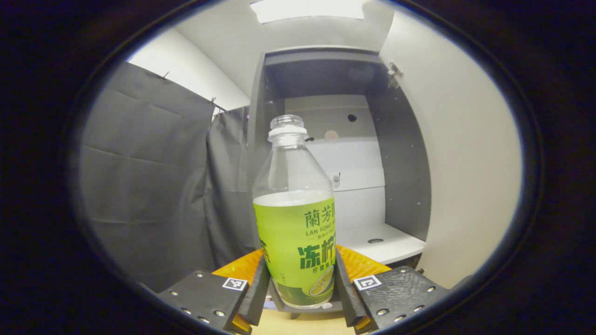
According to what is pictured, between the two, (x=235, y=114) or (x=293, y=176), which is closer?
(x=293, y=176)

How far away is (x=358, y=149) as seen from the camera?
38.2cm

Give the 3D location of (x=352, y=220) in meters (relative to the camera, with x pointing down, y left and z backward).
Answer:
(0.158, -0.152, -0.371)

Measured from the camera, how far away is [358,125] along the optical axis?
395 mm

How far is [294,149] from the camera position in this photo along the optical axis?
4.01 inches

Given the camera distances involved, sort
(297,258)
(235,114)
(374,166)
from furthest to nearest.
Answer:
(235,114), (374,166), (297,258)

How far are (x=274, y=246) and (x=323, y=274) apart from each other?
1.88 inches

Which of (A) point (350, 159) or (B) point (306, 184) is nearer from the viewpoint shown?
(B) point (306, 184)

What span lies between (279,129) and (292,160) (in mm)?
29

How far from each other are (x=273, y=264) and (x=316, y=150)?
1.123 feet

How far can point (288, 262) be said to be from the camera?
0.263 ft

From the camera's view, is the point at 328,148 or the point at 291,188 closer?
the point at 291,188

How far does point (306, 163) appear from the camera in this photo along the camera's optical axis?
99mm

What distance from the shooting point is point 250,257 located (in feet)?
0.352

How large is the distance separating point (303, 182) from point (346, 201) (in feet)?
1.059

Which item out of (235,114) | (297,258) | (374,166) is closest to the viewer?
(297,258)

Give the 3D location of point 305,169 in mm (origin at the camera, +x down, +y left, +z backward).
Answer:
(0, -5, -96)

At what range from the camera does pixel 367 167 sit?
374 millimetres

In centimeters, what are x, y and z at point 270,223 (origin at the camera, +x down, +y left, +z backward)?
(3.8, 1.6, -8.6)

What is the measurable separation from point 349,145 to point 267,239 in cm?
36.3

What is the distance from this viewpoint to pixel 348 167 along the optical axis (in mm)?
378

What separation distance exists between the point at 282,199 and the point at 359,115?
1.406 ft

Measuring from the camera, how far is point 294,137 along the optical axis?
4.15 inches
